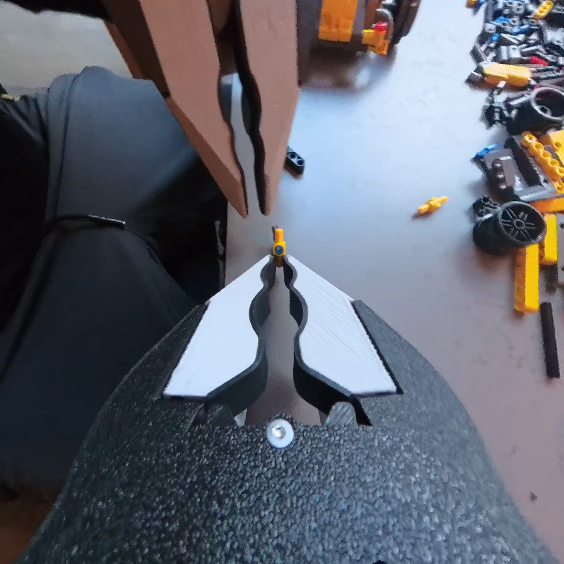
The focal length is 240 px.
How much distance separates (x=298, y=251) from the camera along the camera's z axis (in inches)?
6.43

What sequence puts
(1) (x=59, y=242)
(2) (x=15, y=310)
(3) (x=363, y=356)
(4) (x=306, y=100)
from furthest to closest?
(1) (x=59, y=242) → (2) (x=15, y=310) → (4) (x=306, y=100) → (3) (x=363, y=356)

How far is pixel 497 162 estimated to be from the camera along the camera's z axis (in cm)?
16.9

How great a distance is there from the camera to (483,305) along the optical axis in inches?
6.14

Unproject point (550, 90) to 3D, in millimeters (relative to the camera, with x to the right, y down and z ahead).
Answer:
(201, -144, 178)

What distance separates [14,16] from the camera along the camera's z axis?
1.17 meters

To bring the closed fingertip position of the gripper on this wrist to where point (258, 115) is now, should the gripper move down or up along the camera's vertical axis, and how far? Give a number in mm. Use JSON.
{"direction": "up", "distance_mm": 69}

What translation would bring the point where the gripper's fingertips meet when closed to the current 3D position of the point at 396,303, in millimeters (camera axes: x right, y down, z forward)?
(76, 28, 3)

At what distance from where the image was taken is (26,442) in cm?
20.6

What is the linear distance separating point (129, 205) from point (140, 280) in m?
0.10

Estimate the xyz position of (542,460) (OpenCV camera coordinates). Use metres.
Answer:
(0.147, 0.101, 0.133)

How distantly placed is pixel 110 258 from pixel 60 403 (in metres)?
0.14

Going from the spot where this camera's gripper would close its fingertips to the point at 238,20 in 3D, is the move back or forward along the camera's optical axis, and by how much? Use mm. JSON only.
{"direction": "back", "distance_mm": 53}

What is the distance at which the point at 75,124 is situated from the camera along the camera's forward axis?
0.960 feet

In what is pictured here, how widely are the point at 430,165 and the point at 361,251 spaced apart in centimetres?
9.4

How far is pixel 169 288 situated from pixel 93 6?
240mm

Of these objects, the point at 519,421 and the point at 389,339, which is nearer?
the point at 389,339

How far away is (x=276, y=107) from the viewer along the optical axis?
0.382 ft

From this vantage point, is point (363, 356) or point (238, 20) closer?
point (363, 356)

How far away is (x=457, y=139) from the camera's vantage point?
0.19 m

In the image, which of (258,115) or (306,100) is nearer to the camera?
(258,115)

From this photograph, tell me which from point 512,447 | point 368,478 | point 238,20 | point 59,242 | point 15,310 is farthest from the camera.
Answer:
point 59,242

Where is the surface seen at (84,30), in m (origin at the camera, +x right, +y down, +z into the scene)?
(-0.956, -1.220, 1.147)

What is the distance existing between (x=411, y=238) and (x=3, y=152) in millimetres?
365

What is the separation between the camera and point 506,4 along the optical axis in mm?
220

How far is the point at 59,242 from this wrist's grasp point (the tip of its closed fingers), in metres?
0.26

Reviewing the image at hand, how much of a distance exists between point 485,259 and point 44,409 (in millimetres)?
379
